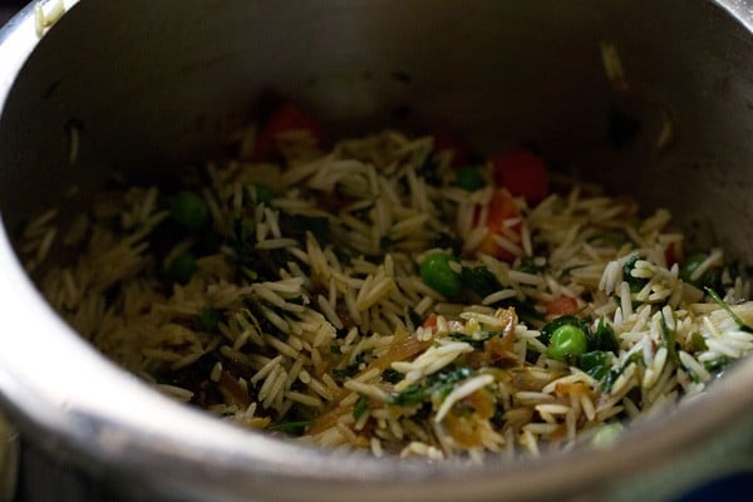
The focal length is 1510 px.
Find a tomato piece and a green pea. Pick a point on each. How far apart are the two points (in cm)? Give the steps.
Tomato piece: pixel (501, 226), depth ≈ 32.8 cm
Green pea: pixel (441, 275), depth ≈ 31.2 cm
Offset in the image plane ≈ 1.7 cm
Depth offset = 32.8 - 31.2 = 1.6 cm
Total distance = sqrt(offset in the image plane^2 + depth offset^2) = sqrt(1.7^2 + 1.6^2) = 2.3 cm
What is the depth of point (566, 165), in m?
0.351
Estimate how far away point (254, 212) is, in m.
0.324
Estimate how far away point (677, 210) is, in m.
0.333
